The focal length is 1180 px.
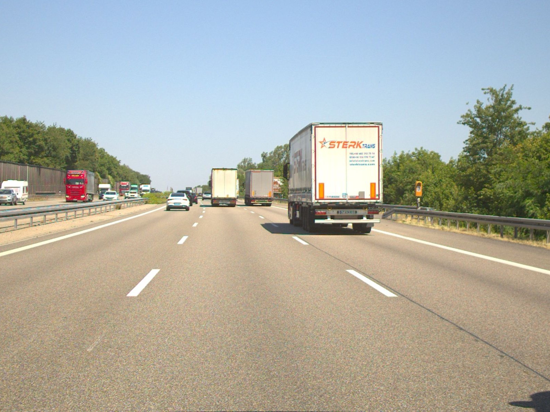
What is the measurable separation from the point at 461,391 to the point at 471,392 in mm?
105

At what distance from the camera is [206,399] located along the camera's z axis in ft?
28.2

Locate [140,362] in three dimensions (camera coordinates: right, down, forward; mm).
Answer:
(-1189, 1374, 10400)

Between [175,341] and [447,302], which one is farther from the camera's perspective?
[447,302]

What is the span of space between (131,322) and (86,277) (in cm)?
678

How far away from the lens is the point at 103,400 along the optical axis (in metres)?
8.43

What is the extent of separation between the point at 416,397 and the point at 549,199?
4270 cm

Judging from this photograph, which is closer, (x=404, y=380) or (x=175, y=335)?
(x=404, y=380)

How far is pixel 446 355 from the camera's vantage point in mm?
10976

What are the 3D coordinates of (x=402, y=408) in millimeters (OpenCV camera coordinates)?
(897, 1419, 8312)

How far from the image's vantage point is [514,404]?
28.0 feet

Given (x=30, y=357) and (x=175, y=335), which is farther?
(x=175, y=335)

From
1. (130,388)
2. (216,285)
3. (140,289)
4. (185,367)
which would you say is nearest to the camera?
(130,388)

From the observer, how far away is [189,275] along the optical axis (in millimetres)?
20521

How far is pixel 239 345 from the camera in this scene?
11.6m

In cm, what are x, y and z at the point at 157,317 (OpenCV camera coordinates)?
(-140, 132, 1400)

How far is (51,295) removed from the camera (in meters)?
17.0

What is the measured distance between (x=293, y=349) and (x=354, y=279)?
29.3 ft

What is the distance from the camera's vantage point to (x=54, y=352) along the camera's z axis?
10926mm

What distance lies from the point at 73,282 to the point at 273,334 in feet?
25.0

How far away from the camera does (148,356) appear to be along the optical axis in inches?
421

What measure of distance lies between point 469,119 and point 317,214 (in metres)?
18.9

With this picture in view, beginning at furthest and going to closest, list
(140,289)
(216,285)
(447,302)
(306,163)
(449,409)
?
(306,163), (216,285), (140,289), (447,302), (449,409)
